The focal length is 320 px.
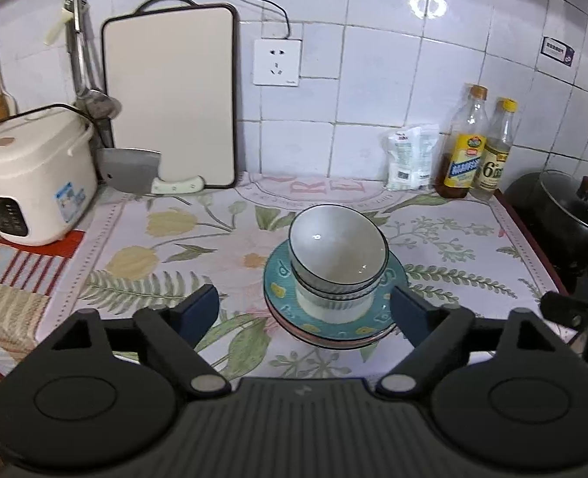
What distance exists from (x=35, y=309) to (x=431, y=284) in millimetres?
640

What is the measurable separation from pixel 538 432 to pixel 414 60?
64.4 centimetres

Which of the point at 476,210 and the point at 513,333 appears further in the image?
the point at 476,210

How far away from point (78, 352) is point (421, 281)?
1.624ft

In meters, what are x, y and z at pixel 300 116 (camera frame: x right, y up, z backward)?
(0.012, 0.241, -0.616)

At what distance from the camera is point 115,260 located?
49.1 cm

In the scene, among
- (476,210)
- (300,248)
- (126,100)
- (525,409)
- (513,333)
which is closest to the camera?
(525,409)

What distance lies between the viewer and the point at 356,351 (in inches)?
15.64

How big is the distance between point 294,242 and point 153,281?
247 millimetres

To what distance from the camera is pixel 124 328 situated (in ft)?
0.293

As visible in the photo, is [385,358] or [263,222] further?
[263,222]

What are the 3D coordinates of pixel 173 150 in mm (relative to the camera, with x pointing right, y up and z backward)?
(-240, 173, -607)

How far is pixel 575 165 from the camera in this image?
66.4cm

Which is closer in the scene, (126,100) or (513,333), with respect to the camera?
(513,333)

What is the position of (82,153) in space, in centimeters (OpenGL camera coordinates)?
(-40.9, 15.8, -52.1)

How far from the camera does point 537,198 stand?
0.588 meters

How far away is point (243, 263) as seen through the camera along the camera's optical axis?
0.506m

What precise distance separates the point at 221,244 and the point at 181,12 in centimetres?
42.2

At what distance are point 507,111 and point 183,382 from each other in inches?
29.19

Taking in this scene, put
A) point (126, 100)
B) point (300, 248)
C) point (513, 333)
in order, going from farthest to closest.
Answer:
point (126, 100) > point (300, 248) > point (513, 333)

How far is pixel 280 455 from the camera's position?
4.5 cm

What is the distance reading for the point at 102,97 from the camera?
1.672 feet

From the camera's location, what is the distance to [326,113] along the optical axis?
0.612 metres
